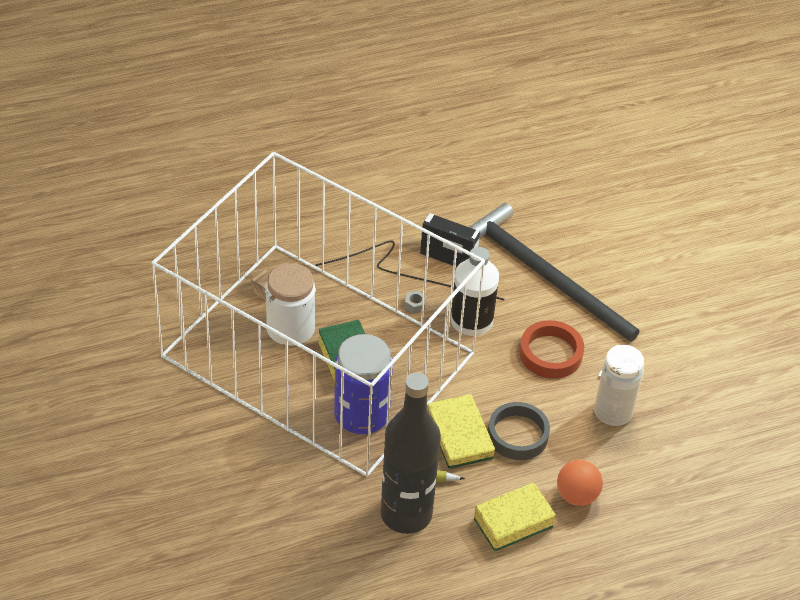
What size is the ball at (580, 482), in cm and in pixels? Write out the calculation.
True size ≈ 6.5 cm
Edge pixels: (580, 460), (580, 505)
Apparent size = 505 - 460 = 45 px
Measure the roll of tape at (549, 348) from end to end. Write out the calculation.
True size ≈ 9.8 cm
Edge pixels: (520, 344), (582, 354)
Apparent size = √((582 - 520)² + (354 - 344)²) = 63 px
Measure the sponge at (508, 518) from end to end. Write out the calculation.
True size ≈ 10.5 cm
Edge pixels: (481, 530), (547, 502)
Apparent size = √((547 - 481)² + (530 - 502)²) = 72 px
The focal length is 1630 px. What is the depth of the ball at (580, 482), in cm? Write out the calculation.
Distance = focal length · true size / apparent size = 1630 · 6.5 / 45 = 235.4 cm
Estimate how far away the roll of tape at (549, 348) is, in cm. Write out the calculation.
Distance = focal length · true size / apparent size = 1630 · 9.8 / 63 = 253.6 cm
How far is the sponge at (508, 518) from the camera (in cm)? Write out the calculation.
Distance = focal length · true size / apparent size = 1630 · 10.5 / 72 = 237.7 cm
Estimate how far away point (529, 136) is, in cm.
292.0
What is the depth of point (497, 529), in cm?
231.7
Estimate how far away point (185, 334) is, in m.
2.571
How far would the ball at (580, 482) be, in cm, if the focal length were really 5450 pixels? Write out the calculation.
Distance = focal length · true size / apparent size = 5450 · 6.5 / 45 = 787.2 cm
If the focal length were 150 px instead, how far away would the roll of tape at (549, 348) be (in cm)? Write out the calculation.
Distance = focal length · true size / apparent size = 150 · 9.8 / 63 = 23.3 cm
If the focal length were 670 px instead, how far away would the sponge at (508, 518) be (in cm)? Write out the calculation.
Distance = focal length · true size / apparent size = 670 · 10.5 / 72 = 97.7 cm
